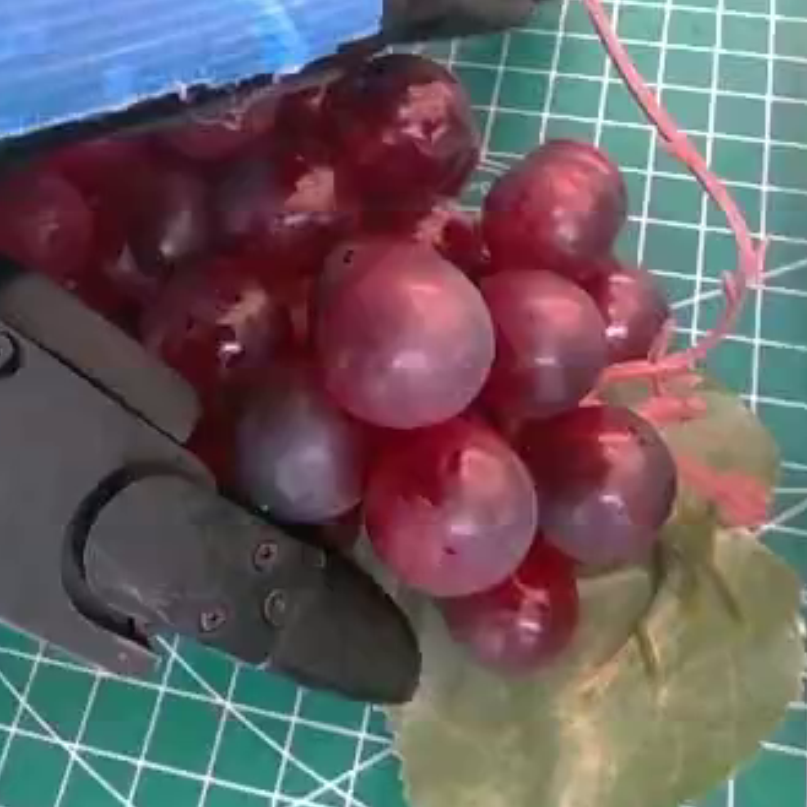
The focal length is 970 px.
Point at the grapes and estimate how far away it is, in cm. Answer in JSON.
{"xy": [408, 361], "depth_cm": 10.2}
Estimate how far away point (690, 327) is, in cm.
15.5
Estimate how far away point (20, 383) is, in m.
0.080
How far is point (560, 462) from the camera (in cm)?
11.7
